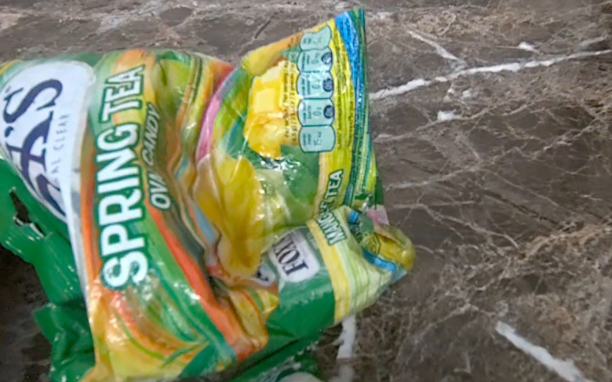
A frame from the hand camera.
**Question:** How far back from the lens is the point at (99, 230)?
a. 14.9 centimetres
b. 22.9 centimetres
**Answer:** a

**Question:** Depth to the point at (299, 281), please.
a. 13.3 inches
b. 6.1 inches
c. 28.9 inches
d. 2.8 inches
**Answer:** b

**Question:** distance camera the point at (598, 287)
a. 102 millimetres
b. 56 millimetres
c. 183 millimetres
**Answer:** c

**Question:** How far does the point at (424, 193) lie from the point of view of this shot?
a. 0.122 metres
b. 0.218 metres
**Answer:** b

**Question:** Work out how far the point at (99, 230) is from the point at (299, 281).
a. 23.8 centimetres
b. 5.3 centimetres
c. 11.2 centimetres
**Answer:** b

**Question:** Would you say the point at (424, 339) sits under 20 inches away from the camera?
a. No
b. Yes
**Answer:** b

